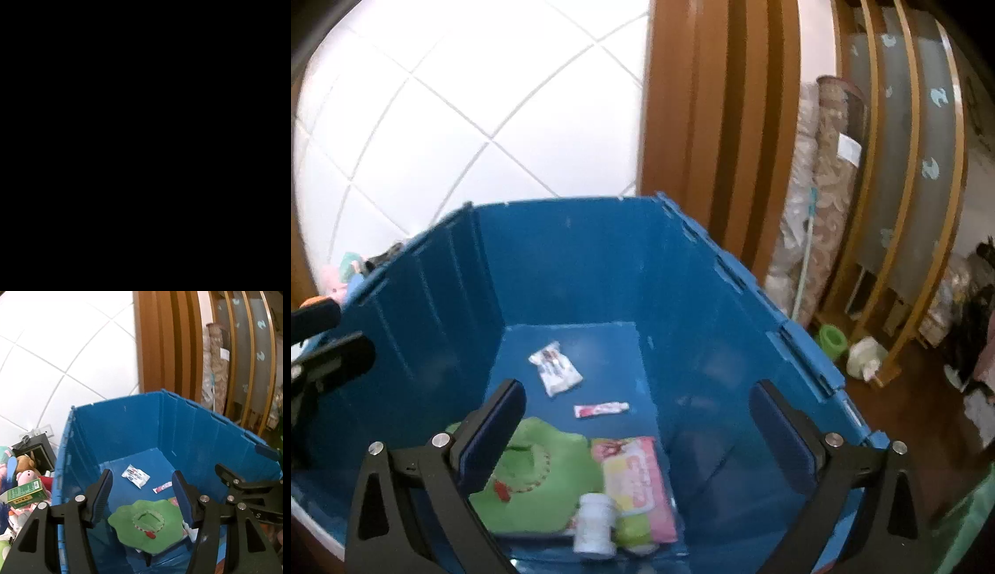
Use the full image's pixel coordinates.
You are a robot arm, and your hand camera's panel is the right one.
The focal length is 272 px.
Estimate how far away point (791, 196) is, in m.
0.763
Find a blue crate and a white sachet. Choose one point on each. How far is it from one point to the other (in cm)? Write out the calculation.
Blue crate: pixel (600, 274), depth: about 57.7 cm
White sachet: pixel (555, 374), depth: about 46.9 cm
Gap in the image plane: about 20.1 cm
Depth gap = 57.7 - 46.9 = 10.8 cm
Distance = sqrt(gap in the image plane^2 + depth gap^2) = sqrt(20.1^2 + 10.8^2) = 22.8 cm
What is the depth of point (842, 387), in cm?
11.7
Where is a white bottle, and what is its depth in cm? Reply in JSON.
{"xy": [595, 524], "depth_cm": 21.8}
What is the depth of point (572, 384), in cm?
46.6
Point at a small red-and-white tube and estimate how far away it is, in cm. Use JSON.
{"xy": [602, 409], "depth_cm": 43.5}
